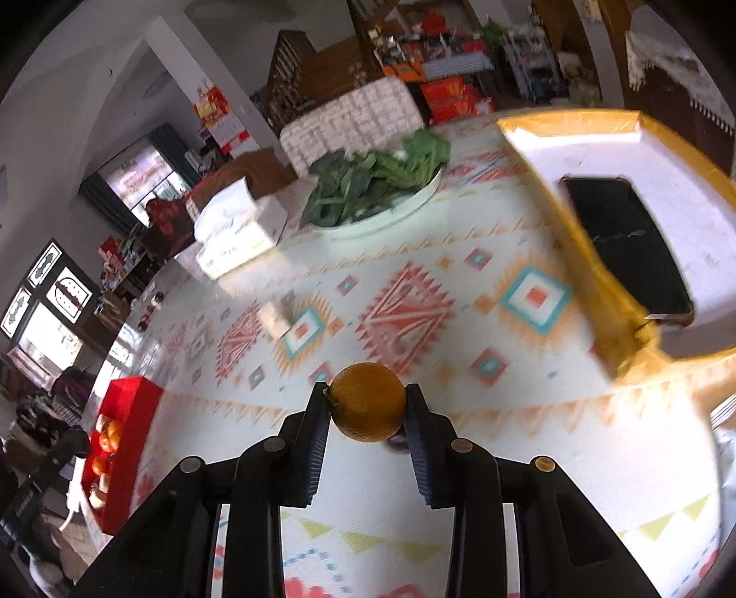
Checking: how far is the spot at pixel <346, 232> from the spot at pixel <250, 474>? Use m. 0.255m
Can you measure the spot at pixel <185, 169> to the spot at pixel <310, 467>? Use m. 7.412m
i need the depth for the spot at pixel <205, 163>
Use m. 2.326m
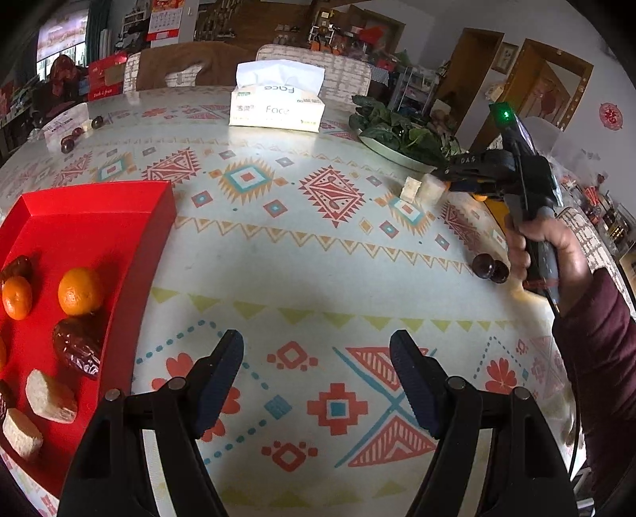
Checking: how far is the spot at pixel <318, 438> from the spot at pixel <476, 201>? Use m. 0.428m
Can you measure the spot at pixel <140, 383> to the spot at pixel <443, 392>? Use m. 0.153m
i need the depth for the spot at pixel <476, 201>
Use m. 0.357m
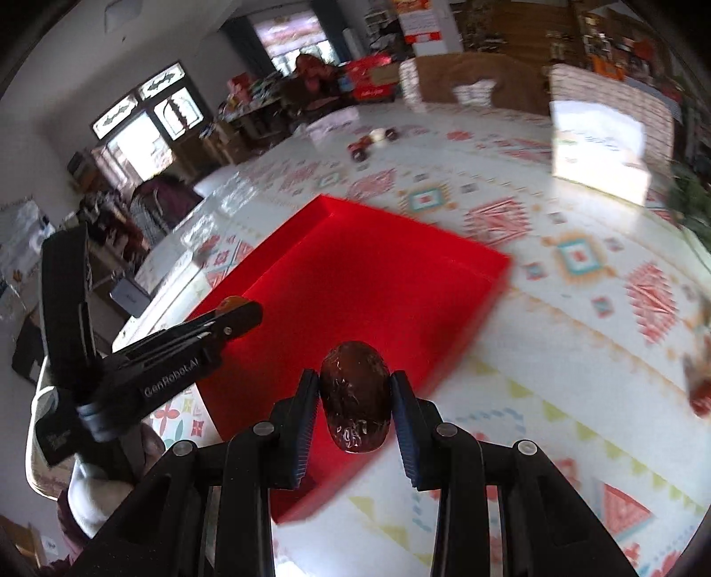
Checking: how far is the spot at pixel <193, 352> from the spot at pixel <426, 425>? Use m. 0.105m
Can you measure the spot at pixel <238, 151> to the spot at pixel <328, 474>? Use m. 4.506m
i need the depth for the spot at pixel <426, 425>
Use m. 0.080m
